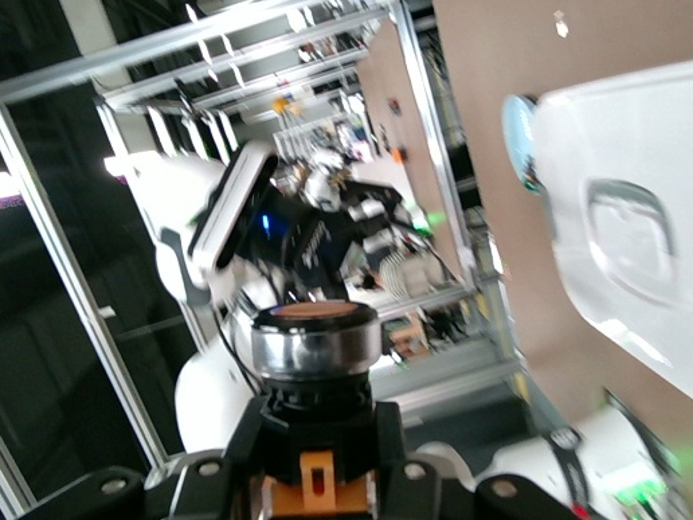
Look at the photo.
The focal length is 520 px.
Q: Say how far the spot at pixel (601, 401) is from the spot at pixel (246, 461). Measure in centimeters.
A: Approximately 104 centimeters
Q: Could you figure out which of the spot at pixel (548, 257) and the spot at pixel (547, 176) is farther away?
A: The spot at pixel (548, 257)
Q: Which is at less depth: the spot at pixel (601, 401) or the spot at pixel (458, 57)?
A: The spot at pixel (601, 401)
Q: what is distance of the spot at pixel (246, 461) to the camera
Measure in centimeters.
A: Approximately 13 centimeters
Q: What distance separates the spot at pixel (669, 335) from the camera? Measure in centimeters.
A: Approximately 37 centimeters
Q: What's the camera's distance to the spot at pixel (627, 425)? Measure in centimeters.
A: Approximately 85 centimeters
